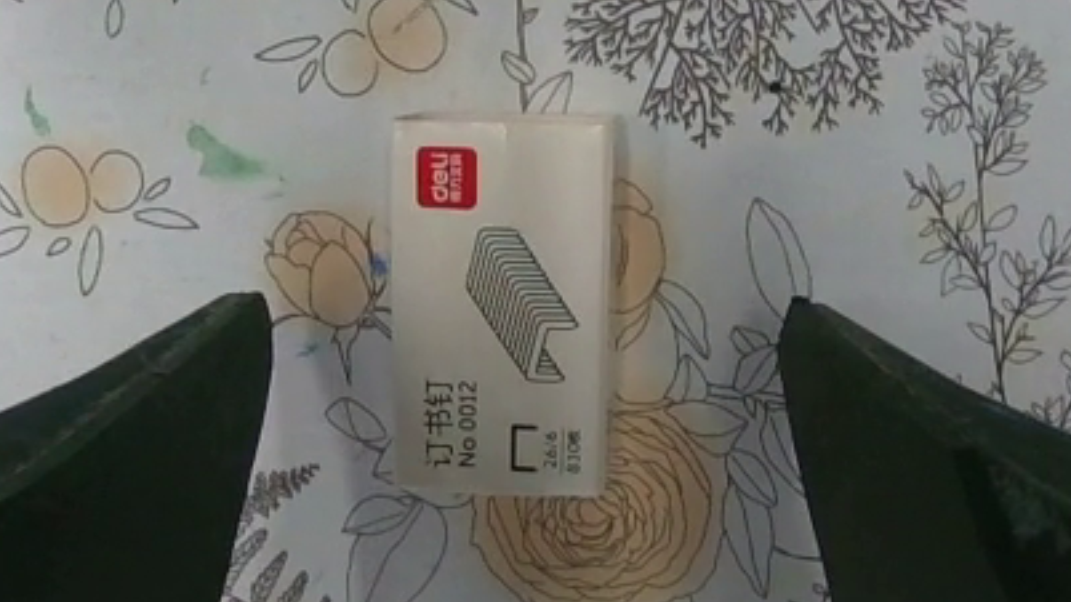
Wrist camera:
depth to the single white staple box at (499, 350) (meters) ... 0.147
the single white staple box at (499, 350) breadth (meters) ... 0.031
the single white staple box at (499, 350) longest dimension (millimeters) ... 54
